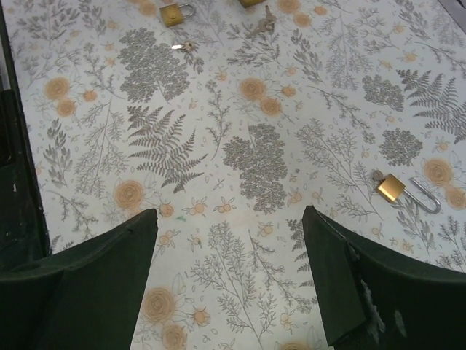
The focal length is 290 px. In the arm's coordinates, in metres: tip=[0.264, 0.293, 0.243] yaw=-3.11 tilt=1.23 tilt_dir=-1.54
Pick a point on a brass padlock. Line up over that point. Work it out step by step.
Brass padlock: pixel (172, 14)
Where the gripper would land: (233, 255)
Gap right in the image ≈ -0.101 m
Gap up in the image ≈ 0.379 m
Image right, in the arm's axes = (cos(yaw), sin(yaw)) = (cos(-3.11), sin(-3.11)) = (-1.000, -0.032)
Image up, in the arm's axes = (-sin(yaw), cos(yaw)) = (0.032, -1.000)
Move = gap right * image right + gap up * image up = -0.101 * (-1.000, -0.032) + 0.379 * (0.032, -1.000) = (0.113, -0.376) m
New position = tip + move = (0.264, 0.293) + (0.113, -0.376) = (0.377, -0.083) m
Distance to move = sqrt(0.113^2 + (-0.376)^2) = 0.393 m
Lined up already (within 0.02 m)? 0.393 >= 0.02, so no
